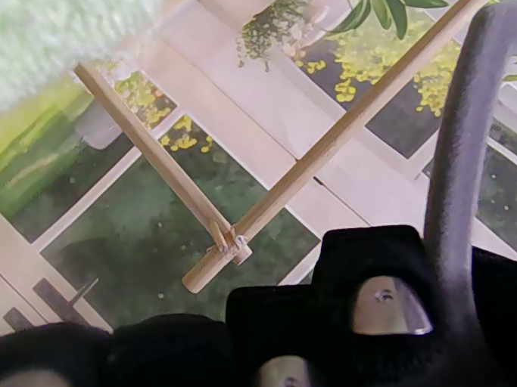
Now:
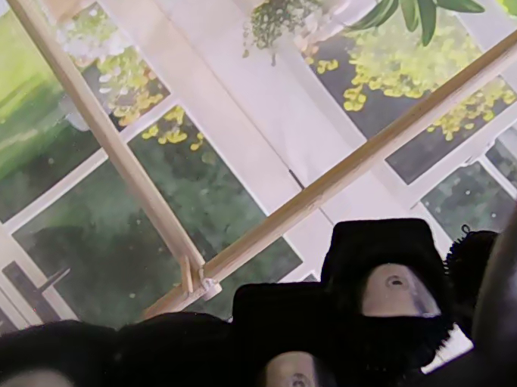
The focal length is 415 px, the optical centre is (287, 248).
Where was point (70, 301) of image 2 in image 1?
[101, 309]
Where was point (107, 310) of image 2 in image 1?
[138, 313]
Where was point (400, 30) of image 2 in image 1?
[376, 29]
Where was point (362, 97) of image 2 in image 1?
[352, 88]
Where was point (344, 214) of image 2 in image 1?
[353, 192]
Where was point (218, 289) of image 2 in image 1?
[248, 251]
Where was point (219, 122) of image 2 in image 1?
[225, 124]
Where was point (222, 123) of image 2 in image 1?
[228, 126]
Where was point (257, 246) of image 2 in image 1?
[281, 197]
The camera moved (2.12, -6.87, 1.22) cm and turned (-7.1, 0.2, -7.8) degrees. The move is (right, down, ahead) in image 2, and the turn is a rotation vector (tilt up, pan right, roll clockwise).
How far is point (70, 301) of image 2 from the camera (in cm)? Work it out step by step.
In image 1: (101, 309)
Lens distortion: small
Without the rotation = (101, 309) rotated by (7.1, -0.2, 7.8) degrees = (97, 232)
Shift in y = 232 - 301 = -69 px
Pixels from centre = 232 - 248 = -16 px
Depth = (focal length * move down - pixels from centre * move ahead) / shift = (415 * (-6.87) - (-16) * 1.22) / (-69) = (-2851.05 - (-19.52)) / (-69) = -2831.53 / (-69) = 41.0 cm
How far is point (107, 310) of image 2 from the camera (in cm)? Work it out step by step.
In image 1: (138, 313)
Lens distortion: small
Without the rotation = (138, 313) rotated by (7.1, -0.2, 7.8) degrees = (134, 241)
Shift in y = 241 - 310 = -69 px
Pixels from centre = 241 - 248 = -7 px
Depth = (focal length * move down - pixels from centre * move ahead) / shift = (415 * (-6.87) - (-7) * 1.22) / (-69) = (-2851.05 - (-8.54)) / (-69) = -2842.51 / (-69) = 41.2 cm
